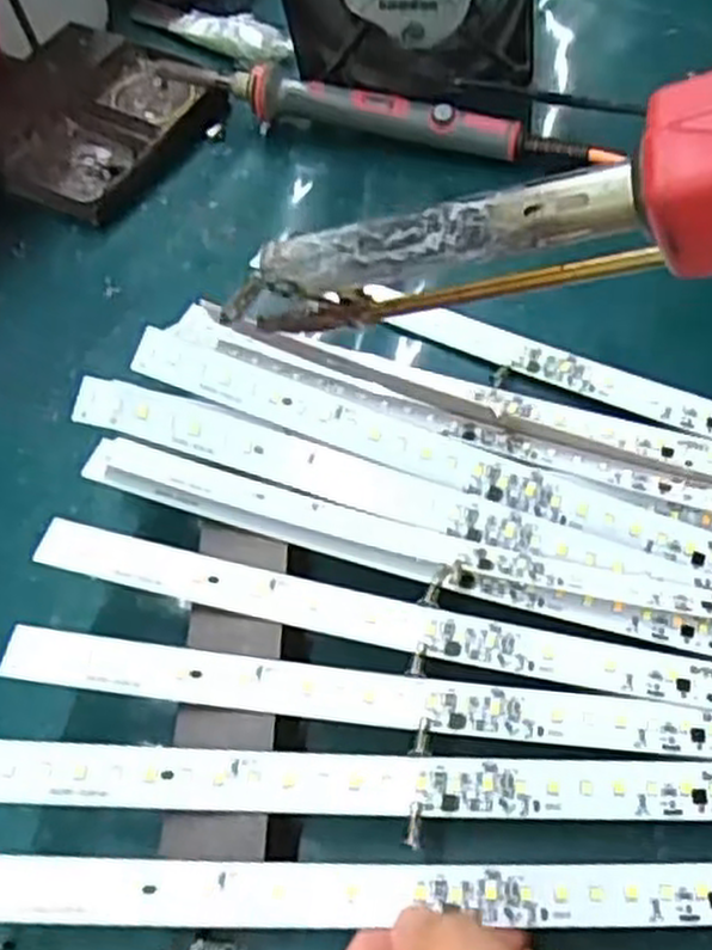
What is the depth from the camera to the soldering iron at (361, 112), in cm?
45.5
